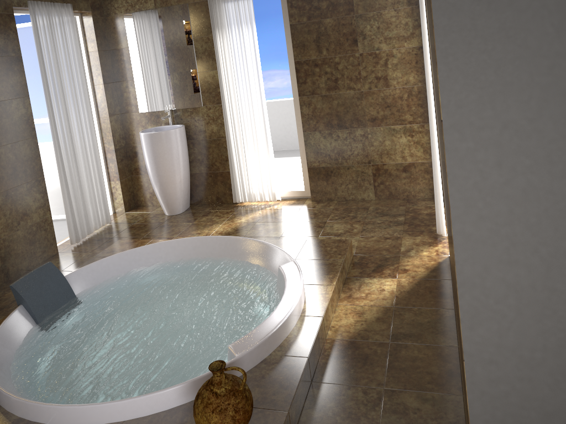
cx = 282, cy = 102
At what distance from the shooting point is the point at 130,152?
536 cm

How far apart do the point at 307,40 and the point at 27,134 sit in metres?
2.63

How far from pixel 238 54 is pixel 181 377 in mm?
3095

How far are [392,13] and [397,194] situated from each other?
1.70 metres

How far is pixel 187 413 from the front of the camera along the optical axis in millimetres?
1963

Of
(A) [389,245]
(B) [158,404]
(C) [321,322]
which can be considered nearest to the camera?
(B) [158,404]

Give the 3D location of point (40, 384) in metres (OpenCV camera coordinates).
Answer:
(-1.19, 1.38, 2.34)

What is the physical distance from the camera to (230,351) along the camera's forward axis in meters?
2.23

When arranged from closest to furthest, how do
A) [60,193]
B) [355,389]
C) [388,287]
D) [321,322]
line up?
[355,389] < [321,322] < [388,287] < [60,193]

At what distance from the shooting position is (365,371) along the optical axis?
2.26m

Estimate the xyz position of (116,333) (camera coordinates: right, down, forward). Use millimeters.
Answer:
(-940, 1307, 2695)

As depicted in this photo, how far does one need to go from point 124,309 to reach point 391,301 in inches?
64.2

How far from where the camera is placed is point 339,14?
447cm

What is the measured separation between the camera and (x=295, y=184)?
560 cm

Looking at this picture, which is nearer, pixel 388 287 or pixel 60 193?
pixel 388 287

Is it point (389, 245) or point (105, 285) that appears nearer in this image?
point (105, 285)

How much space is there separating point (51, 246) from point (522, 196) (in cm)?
446

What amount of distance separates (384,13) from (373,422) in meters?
3.25

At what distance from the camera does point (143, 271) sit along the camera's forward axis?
3465 millimetres

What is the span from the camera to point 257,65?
4741 millimetres

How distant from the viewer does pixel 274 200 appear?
16.0ft

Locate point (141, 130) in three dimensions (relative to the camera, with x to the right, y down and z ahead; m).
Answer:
(-1.56, 0.31, 5.27)

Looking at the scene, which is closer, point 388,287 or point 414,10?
point 388,287
